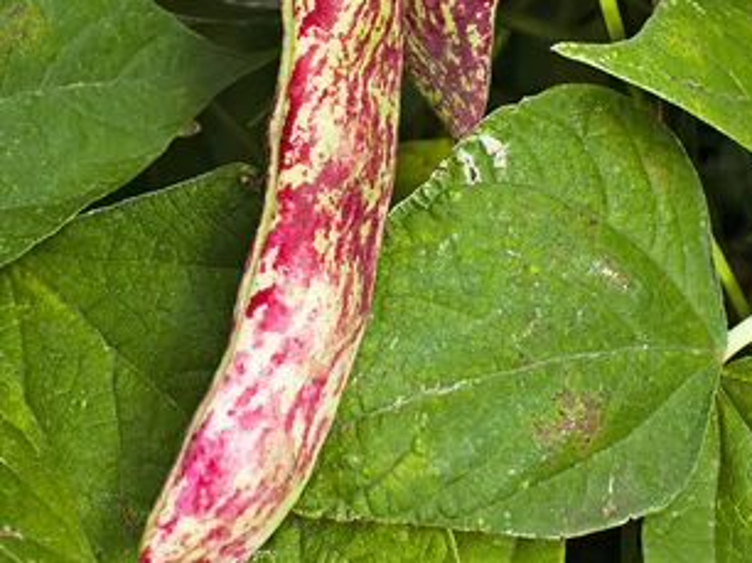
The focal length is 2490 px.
distance the pink bean pod seen at x=320, y=65 and pixel x=443, y=424
A: 3.1 inches
B: 2.0 inches
=> B
How far is pixel x=679, y=448 from me, looking through this camera?
A: 1.5 inches
B: 3.0 inches
C: 12.7 inches
D: 6.2 inches
=> C
Say the depth of the green leaf seen at x=536, y=333.
A: 35.9 inches
B: 61.1 inches
C: 12.4 inches
D: 21.1 inches
=> C
What depth does the camera see the pink bean pod seen at x=320, y=65 at?
A: 11.3 inches
B: 5.4 inches
=> A
what is distance of pixel x=443, y=424 to the camera
A: 12.1 inches
B: 6.2 inches
=> A
what's the real distance the green leaf seen at x=536, y=333 to pixel x=679, y=448
A: 1.7 inches
B: 1.0 inches
=> B
Distance of pixel x=79, y=158 from the lens?
A: 13.3 inches
B: 7.2 inches
=> A
Let me check the distance from pixel x=541, y=136 to pixel x=79, y=158.
A: 2.5 inches
B: 1.2 inches
=> A
